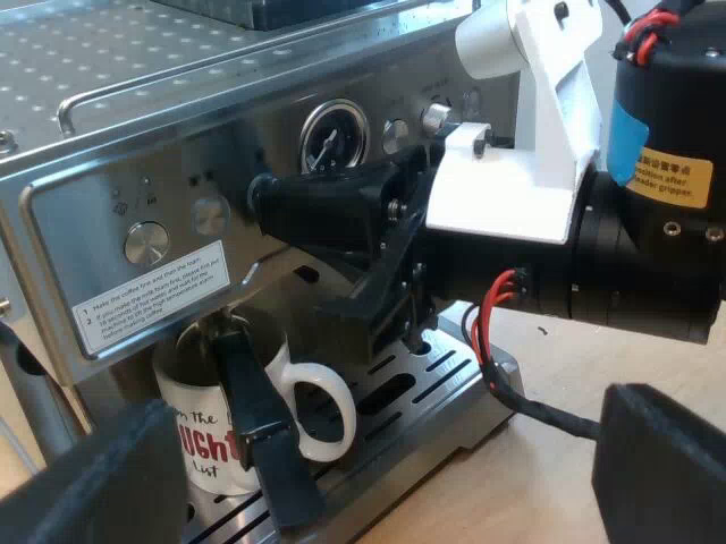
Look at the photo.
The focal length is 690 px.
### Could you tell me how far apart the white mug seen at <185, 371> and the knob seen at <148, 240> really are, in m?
Looks like 0.14 m.

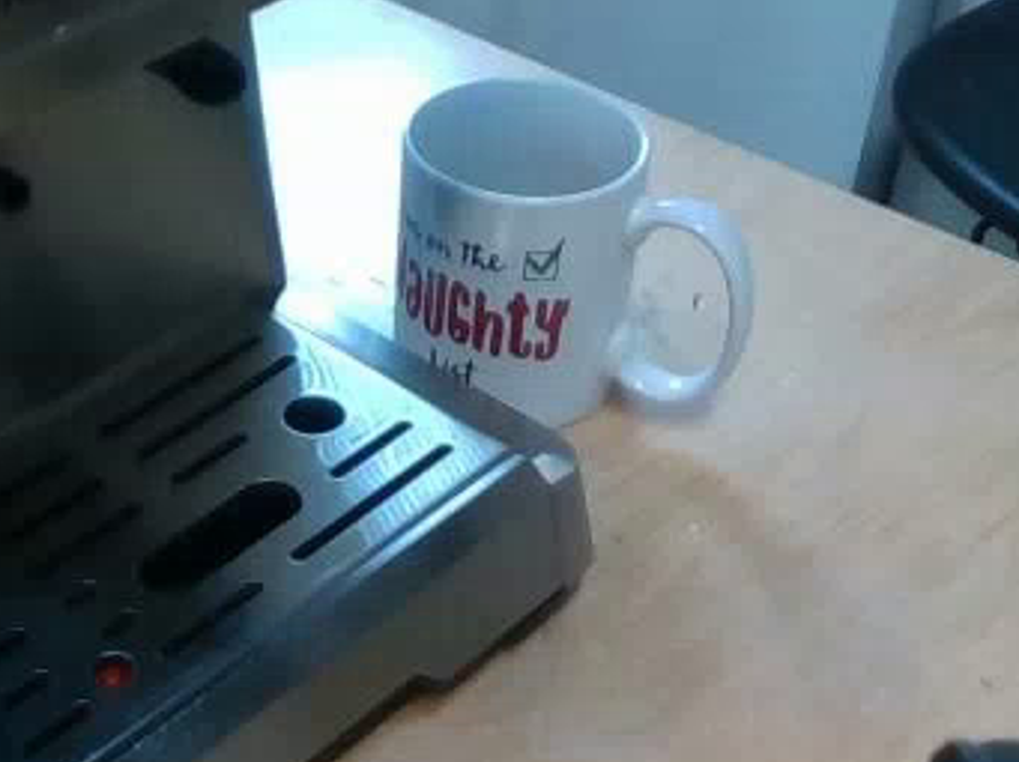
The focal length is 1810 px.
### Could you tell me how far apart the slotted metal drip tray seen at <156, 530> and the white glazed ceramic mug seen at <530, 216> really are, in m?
Looks like 0.16 m.

